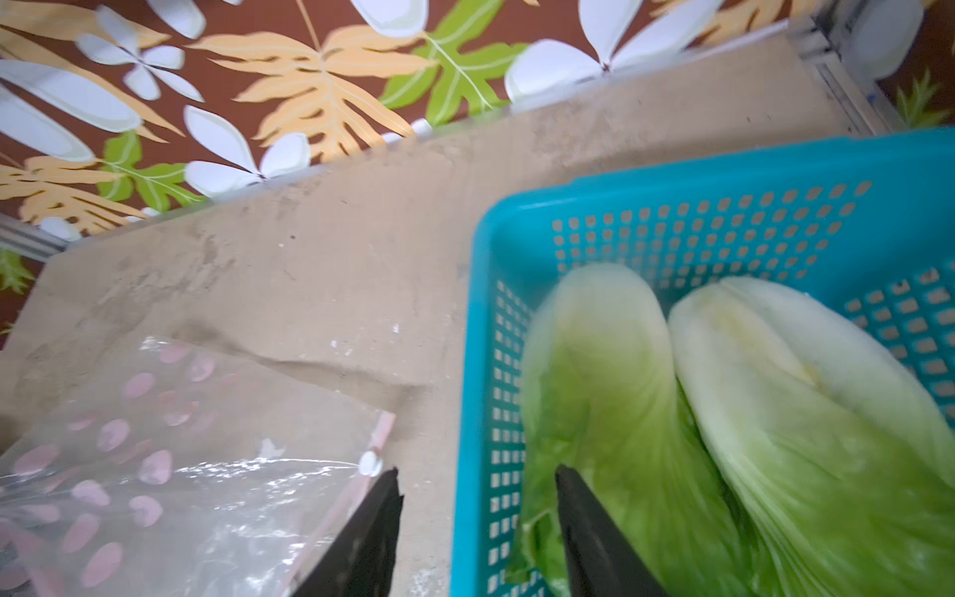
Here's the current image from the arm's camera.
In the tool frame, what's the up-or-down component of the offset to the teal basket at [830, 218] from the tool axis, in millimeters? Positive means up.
40

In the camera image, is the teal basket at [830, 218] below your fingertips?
no

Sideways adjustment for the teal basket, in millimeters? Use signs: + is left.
-205

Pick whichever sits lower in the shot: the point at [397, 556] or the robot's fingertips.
the point at [397, 556]

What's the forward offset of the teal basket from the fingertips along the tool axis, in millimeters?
132

